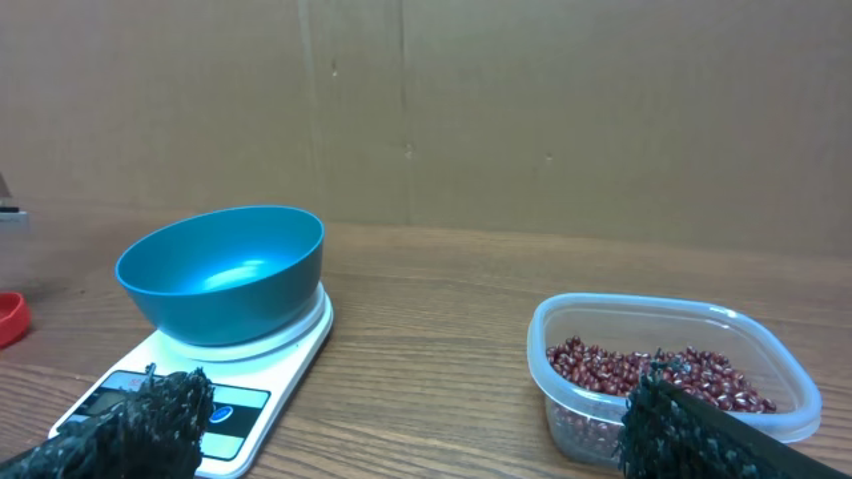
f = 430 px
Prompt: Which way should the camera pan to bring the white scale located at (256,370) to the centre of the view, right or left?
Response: left

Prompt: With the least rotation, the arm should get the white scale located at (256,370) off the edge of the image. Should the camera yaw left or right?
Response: right

